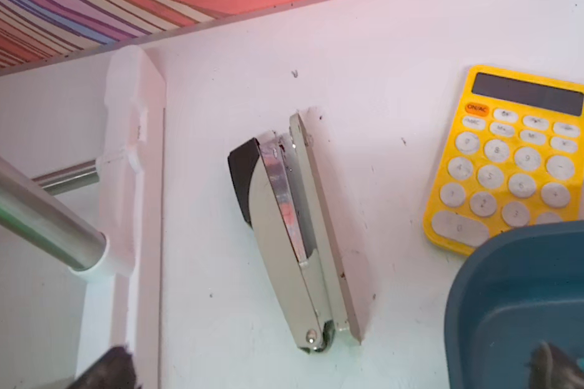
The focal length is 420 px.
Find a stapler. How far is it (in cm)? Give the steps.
Location: (272, 165)
Edges: (258, 244), (331, 226)
Span in the image = √((331 − 258)² + (244 − 226)²) = 75 px
Real span ≈ 4.9 cm
Depth = focal length × real span / span in the image = 420 × 4.9 / 75 = 27.4 cm
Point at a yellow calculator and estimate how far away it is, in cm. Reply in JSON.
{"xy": [513, 159], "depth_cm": 28.3}
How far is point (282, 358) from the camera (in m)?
0.251
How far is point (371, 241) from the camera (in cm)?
28.2
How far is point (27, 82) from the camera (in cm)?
44.8
